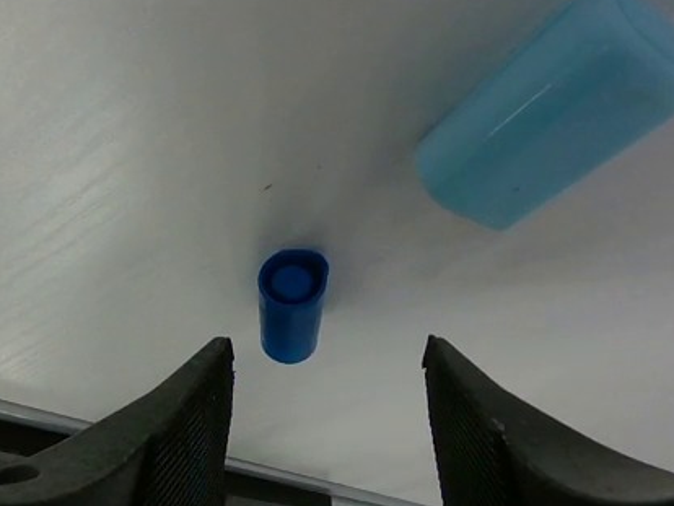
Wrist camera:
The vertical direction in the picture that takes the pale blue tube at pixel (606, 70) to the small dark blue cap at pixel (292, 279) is down.
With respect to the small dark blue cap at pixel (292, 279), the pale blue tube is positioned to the right in the frame.
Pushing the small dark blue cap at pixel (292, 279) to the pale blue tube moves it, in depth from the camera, closer
